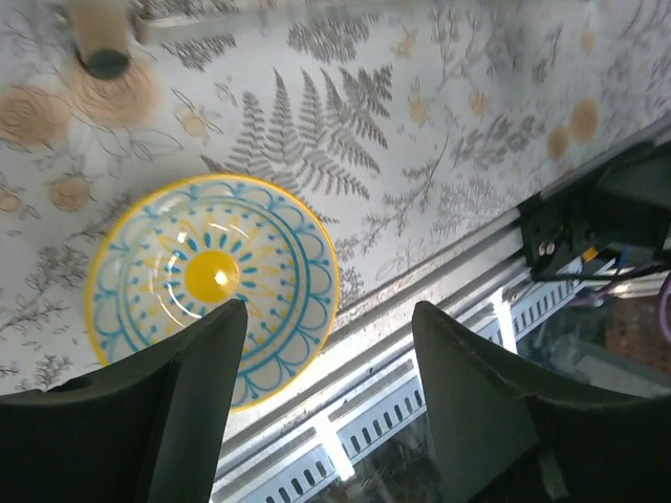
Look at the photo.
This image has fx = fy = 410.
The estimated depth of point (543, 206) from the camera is 35.7 cm.
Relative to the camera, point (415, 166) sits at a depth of 29.9 cm.
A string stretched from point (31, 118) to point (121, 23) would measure 6.4 cm.
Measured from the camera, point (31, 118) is 19.3 cm away.
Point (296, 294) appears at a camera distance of 24.2 cm.
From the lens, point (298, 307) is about 24.0 cm away.
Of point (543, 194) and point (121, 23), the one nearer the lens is point (121, 23).
